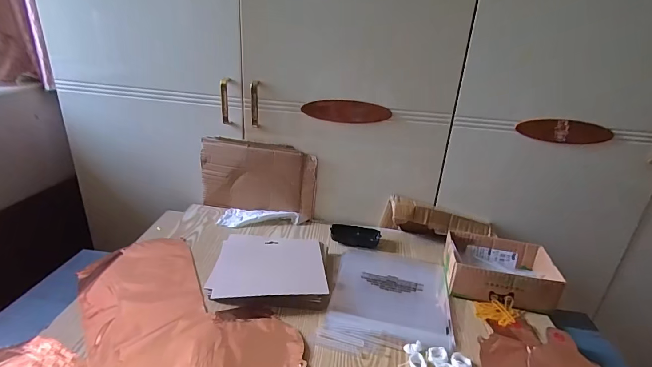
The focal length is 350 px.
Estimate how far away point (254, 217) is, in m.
0.81
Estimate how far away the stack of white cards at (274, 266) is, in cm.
66.2
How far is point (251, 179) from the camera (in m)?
0.83
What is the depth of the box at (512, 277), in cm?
66.8
